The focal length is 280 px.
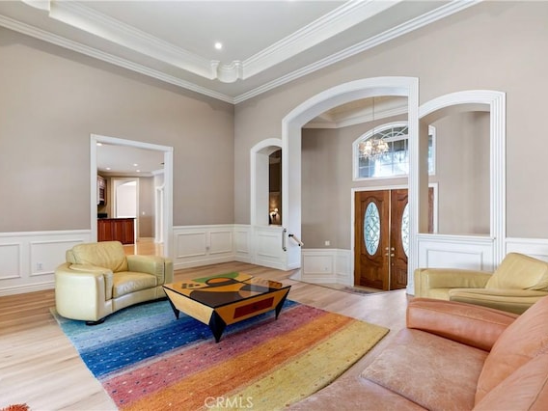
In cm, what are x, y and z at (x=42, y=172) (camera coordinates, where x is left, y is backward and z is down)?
(347, -418, -50)

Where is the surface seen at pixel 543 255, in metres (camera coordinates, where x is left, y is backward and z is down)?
(-2.95, -3.05, 0.54)

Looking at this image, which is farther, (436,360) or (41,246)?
(41,246)

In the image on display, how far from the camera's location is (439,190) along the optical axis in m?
5.84

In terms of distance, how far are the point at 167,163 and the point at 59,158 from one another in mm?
1734

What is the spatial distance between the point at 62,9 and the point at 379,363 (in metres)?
5.42

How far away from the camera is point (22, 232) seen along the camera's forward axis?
13.2ft

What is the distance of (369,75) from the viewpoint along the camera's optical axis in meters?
4.34

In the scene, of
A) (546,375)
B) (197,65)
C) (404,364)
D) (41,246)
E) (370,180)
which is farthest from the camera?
(370,180)

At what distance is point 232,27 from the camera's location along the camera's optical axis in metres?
4.27

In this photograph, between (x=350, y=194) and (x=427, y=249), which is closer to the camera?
(x=427, y=249)

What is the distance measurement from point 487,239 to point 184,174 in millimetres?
5176

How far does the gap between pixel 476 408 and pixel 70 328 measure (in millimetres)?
3446

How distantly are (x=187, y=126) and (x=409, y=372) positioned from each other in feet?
18.5

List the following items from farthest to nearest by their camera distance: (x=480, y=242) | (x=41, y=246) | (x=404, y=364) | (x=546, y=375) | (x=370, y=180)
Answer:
(x=370, y=180), (x=41, y=246), (x=480, y=242), (x=404, y=364), (x=546, y=375)

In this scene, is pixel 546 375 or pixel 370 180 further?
pixel 370 180

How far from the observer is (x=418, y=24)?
3828 millimetres

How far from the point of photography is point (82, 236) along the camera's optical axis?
452cm

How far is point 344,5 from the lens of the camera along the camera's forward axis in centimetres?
382

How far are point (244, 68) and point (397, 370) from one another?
545cm

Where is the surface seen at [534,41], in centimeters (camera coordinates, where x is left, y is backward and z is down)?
(-290, -309, -182)

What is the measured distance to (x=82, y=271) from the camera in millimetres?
3023

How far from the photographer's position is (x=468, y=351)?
156cm
